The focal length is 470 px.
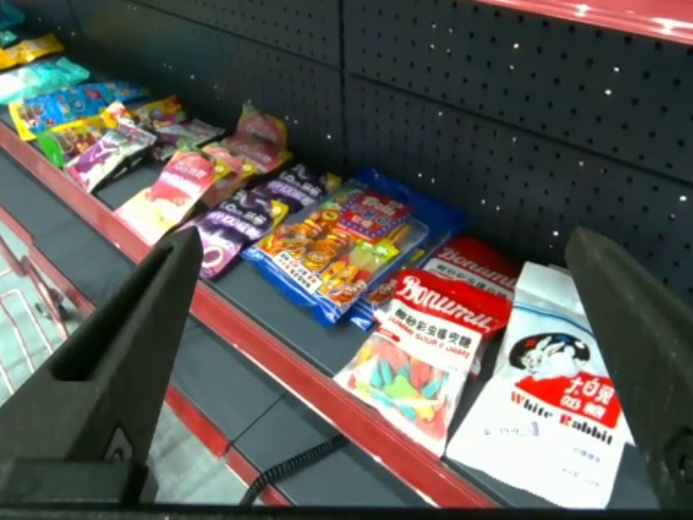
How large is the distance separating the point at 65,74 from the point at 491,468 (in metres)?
1.123

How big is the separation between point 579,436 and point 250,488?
1.923 feet

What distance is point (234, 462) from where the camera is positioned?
2.846ft

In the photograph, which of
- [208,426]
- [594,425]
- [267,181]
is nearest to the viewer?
[594,425]

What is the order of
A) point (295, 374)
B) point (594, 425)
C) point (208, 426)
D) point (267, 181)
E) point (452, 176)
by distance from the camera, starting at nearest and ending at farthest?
point (594, 425)
point (295, 374)
point (452, 176)
point (267, 181)
point (208, 426)

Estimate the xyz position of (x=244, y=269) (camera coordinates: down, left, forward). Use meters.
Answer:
(0.013, 0.128, 0.604)

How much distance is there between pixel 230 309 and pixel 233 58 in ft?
1.505

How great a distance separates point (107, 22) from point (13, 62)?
297mm

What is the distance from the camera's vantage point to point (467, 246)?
627 millimetres

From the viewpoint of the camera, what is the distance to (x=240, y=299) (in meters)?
0.571

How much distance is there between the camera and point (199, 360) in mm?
989

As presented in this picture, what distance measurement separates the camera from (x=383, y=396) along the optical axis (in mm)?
465

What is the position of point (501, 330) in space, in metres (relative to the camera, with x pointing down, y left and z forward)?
(0.072, -0.159, 0.488)

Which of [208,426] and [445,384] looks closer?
[445,384]

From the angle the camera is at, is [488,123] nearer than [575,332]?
No

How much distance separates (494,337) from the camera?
19.24 inches

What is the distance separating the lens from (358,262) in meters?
0.569

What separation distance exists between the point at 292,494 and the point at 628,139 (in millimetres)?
719

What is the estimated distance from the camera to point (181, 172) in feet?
2.350

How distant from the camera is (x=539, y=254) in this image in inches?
23.64

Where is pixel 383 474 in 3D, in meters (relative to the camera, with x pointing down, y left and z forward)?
(0.367, -0.064, 0.813)

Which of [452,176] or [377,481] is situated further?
[377,481]

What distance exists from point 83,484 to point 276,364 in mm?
479
